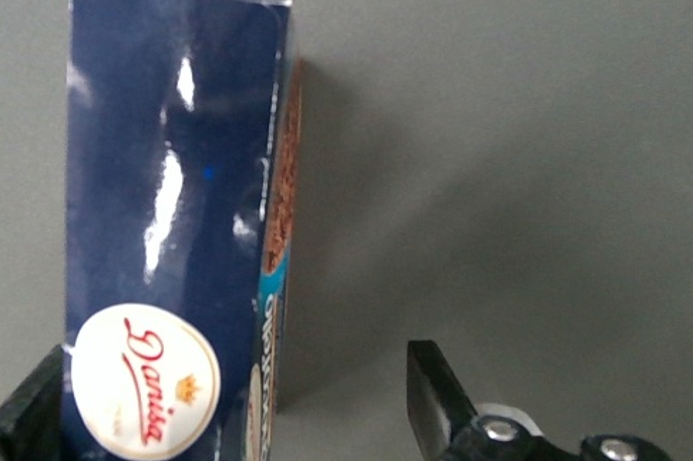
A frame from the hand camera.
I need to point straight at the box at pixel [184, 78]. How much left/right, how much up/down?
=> 0.6 cm to the left, 7.8 cm up
